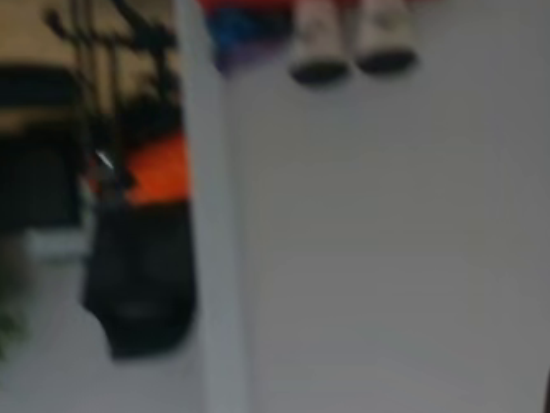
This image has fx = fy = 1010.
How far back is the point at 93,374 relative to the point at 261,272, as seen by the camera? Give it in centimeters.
The gap is 336 centimeters.
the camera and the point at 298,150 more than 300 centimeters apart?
no
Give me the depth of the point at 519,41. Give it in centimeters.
Close to 156 centimeters.
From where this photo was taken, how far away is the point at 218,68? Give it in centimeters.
It's about 161 centimeters away.
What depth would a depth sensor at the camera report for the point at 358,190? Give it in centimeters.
About 161 centimeters.
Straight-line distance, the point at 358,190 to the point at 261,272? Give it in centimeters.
About 21 centimeters, straight-line.
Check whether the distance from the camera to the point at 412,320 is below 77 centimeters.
no
